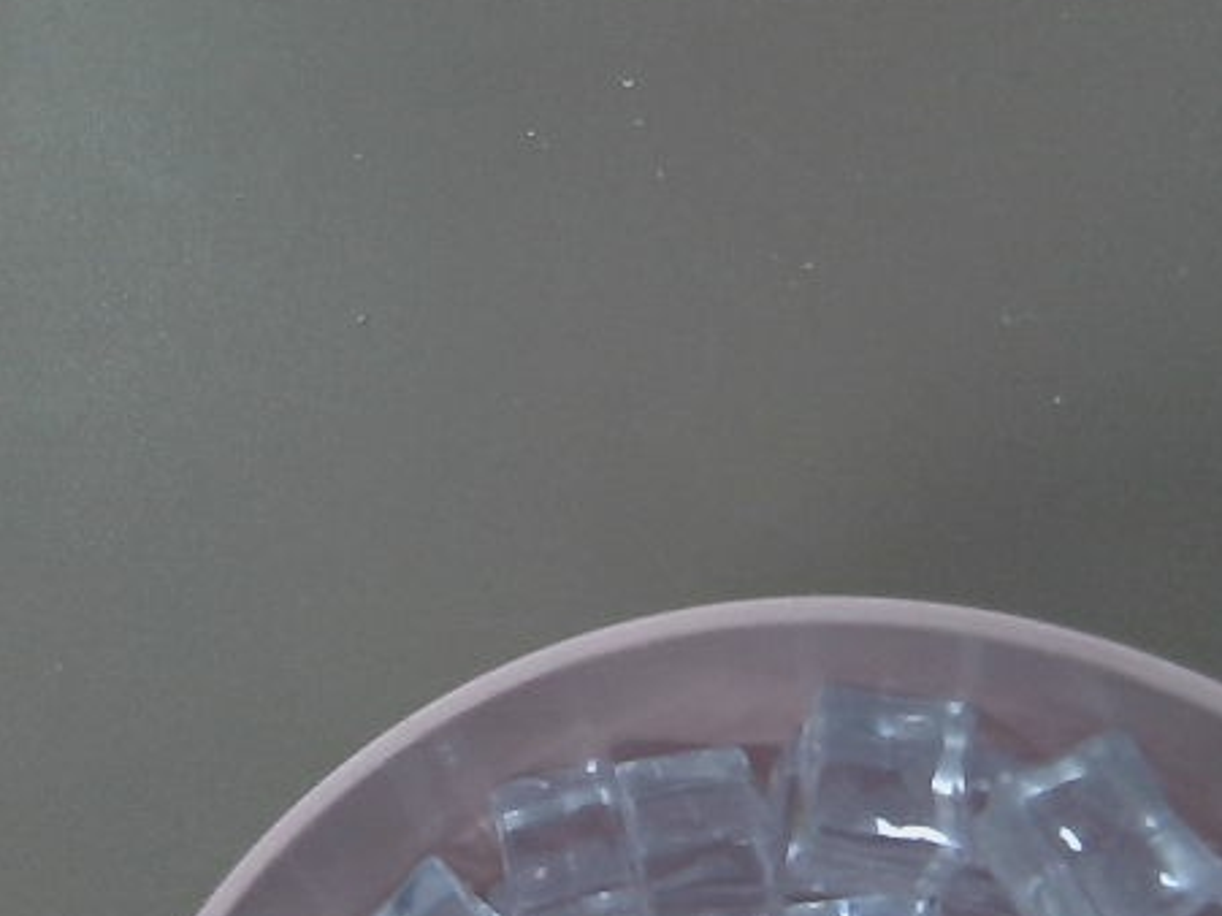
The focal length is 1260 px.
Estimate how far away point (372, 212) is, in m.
0.30
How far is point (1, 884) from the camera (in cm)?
28.4
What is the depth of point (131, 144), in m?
0.32
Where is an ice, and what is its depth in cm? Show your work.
Pixel: (1098, 865)
Opposite edges: (1015, 898), (1166, 808)
Apparent size = √((1166 - 1015)² + (898 - 808)²) = 176 px
Physical size ≈ 2.3 cm
Depth = focal length · physical size / apparent size = 1260 · 2.3 / 176 = 16.5 cm
